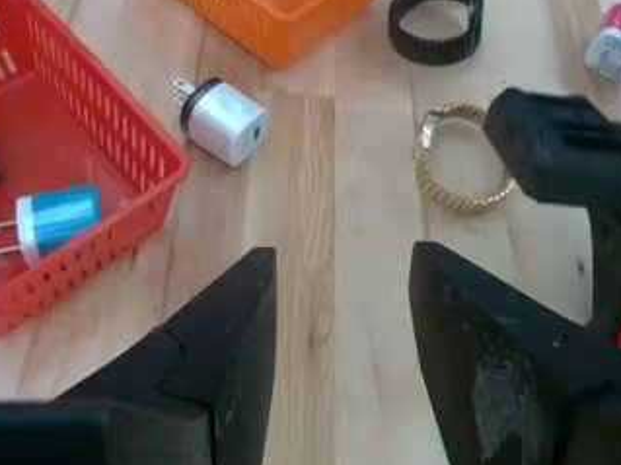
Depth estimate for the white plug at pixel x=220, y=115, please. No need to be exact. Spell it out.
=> thirty-one centimetres
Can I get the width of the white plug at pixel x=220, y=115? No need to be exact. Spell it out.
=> five centimetres
